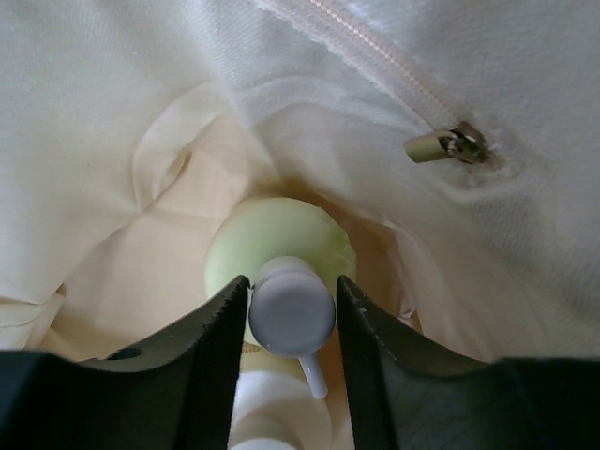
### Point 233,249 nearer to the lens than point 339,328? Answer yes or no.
No

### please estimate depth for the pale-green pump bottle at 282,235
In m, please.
0.172

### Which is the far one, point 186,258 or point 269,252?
point 186,258

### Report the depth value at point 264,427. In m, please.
0.157

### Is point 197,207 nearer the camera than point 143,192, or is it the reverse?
point 143,192

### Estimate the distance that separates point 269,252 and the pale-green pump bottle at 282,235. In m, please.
0.010

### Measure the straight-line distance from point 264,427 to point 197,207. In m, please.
0.155

